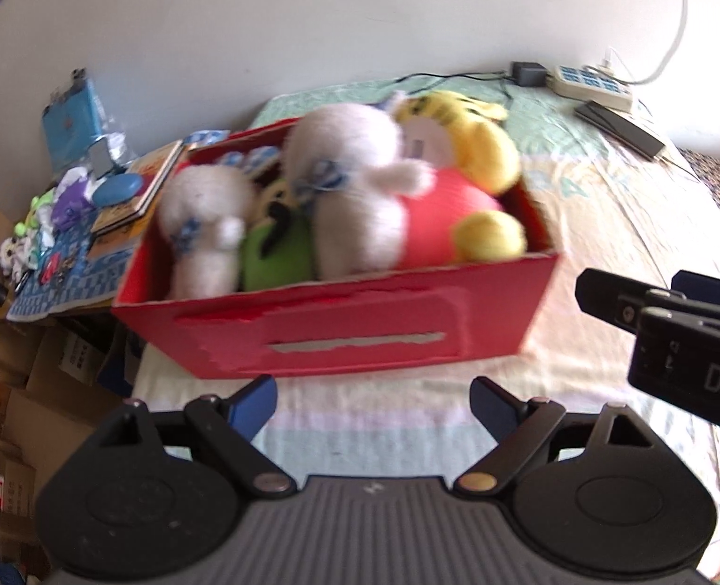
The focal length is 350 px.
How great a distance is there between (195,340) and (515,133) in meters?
0.482

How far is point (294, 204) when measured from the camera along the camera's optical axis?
0.719 feet

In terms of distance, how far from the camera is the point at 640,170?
35.6 centimetres

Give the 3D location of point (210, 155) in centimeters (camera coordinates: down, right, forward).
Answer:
(-13.7, -15.1, 30.9)

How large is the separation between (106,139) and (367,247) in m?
0.751

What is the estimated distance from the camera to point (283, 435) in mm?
268

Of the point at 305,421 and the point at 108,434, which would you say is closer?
the point at 108,434

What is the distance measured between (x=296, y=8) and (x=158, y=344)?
0.615 metres

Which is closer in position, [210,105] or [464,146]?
[464,146]

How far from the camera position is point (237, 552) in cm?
3.9

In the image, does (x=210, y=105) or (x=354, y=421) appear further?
(x=210, y=105)

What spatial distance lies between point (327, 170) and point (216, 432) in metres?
0.159

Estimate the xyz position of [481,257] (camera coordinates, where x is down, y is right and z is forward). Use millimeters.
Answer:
(-18, 61, 168)

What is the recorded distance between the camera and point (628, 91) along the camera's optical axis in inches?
16.59

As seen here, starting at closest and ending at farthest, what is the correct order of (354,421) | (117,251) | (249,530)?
(249,530) < (354,421) < (117,251)

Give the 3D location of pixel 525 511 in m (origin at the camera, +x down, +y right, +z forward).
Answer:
(0.038, 0.028, 0.046)

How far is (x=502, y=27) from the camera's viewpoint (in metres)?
0.477

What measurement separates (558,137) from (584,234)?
0.651 feet

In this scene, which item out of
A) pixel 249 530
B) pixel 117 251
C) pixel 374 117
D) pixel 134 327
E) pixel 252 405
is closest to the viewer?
pixel 249 530

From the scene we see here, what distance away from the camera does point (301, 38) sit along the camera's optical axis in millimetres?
537

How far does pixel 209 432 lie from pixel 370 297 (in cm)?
12.4

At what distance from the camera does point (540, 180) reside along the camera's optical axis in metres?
0.374

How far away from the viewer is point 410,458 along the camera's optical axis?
9.44 inches
